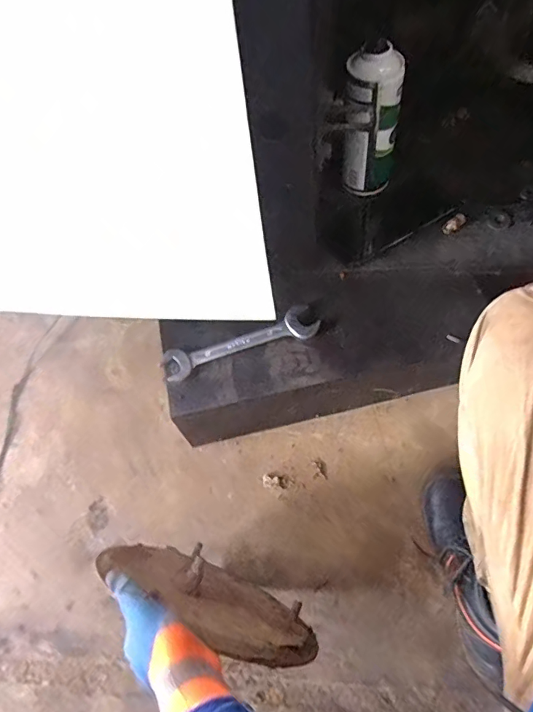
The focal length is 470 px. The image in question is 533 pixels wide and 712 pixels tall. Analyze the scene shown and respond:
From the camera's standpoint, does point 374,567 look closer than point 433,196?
No

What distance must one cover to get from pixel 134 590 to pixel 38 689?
387mm

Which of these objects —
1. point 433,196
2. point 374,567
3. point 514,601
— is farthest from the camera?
point 374,567

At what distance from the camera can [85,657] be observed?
0.707 meters

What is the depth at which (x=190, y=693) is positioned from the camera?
1.265 ft

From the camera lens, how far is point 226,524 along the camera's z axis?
0.778 m

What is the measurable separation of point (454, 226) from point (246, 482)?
516mm

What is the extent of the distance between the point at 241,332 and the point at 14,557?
0.533 meters

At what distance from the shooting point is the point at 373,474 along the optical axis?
0.797m

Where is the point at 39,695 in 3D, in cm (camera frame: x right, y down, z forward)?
(-33.0, 49.4, 68.4)

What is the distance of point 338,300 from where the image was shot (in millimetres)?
691

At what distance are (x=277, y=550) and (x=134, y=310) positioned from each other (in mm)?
440

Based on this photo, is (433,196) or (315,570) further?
(315,570)

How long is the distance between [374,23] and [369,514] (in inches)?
26.57

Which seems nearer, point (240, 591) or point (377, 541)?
point (240, 591)

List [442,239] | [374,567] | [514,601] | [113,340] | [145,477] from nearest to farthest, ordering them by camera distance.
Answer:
[514,601] < [442,239] < [374,567] < [145,477] < [113,340]

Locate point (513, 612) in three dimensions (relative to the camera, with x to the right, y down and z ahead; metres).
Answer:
(0.213, 0.221, 0.406)

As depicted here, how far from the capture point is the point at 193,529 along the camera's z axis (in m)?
0.780

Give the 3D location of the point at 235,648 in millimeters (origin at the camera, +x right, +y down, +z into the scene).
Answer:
(-31, 290, 467)

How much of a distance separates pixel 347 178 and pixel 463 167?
0.153m

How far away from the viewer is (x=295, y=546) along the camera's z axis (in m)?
0.753

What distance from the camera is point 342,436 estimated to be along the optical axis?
832 millimetres

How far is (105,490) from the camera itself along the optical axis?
830 millimetres
